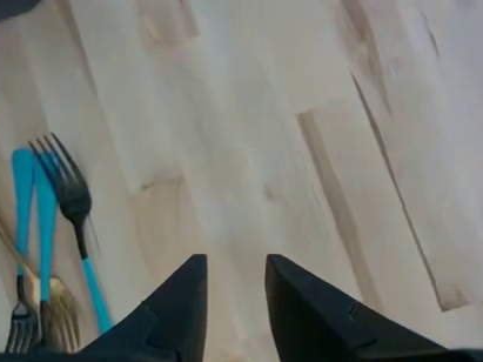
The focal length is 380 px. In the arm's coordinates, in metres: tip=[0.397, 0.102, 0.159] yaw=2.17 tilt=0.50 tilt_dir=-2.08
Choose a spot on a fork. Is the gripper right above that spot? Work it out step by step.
Fork: at (65, 176)
Going straight down, the gripper lands at: (278, 253)
Offset right in the image ≈ -0.157 m
Offset up in the image ≈ 0.057 m
Image right, in the arm's axes = (cos(yaw), sin(yaw)) = (cos(2.17), sin(2.17)) = (-0.564, 0.826)
Image up, in the arm's axes = (-sin(yaw), cos(yaw)) = (-0.826, -0.564)
Move = offset right · image right + offset up · image up = -0.157 · (-0.564, 0.826) + 0.057 · (-0.826, -0.564) = (0.041, -0.162) m
New position = tip + move = (0.397, 0.102) + (0.041, -0.162) = (0.438, -0.060) m
Length of the move = √(0.041² + (-0.162)²) = 0.167 m
Lined up (within 0.02 m)? 0.167 ≥ 0.02, so no
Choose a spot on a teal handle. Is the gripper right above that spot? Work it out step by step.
Teal handle: at (101, 310)
Going straight down, the gripper lands at: (278, 253)
Offset right in the image ≈ -0.128 m
Offset up in the image ≈ -0.042 m
Image right, in the arm's axes = (cos(yaw), sin(yaw)) = (cos(2.17), sin(2.17)) = (-0.564, 0.826)
Image up, in the arm's axes = (-sin(yaw), cos(yaw)) = (-0.826, -0.564)
Move = offset right · image right + offset up · image up = -0.128 · (-0.564, 0.826) + (-0.042) · (-0.826, -0.564) = (0.107, -0.082) m
New position = tip + move = (0.397, 0.102) + (0.107, -0.082) = (0.504, 0.020) m
Length of the move = √(0.107² + (-0.082)²) = 0.135 m
Lined up (within 0.02 m)? 0.135 ≥ 0.02, so no
